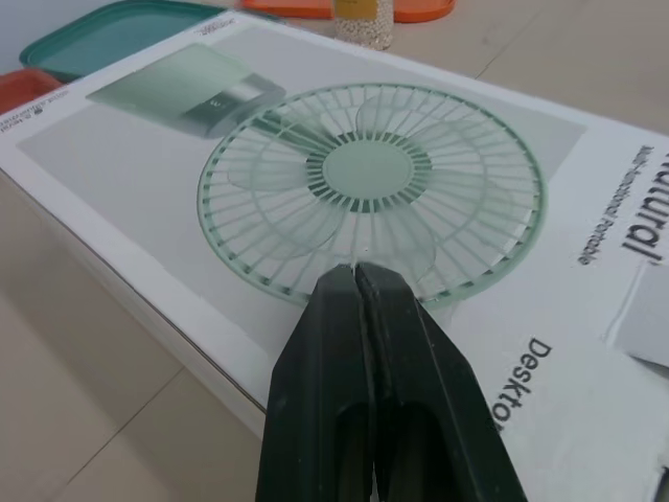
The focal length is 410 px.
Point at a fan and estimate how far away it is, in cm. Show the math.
Pixel: (405, 178)
Edges: (199, 192), (546, 195)
Apparent size = sqrt((546 - 199)**2 + (195 - 192)**2) = 347 px
Real size ~ 10.8 cm
Distance from the camera = focal length * real size / apparent size = 410 * 10.8 / 347 = 12.8 cm
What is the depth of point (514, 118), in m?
0.148
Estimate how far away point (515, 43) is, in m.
0.382
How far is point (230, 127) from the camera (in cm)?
15.2
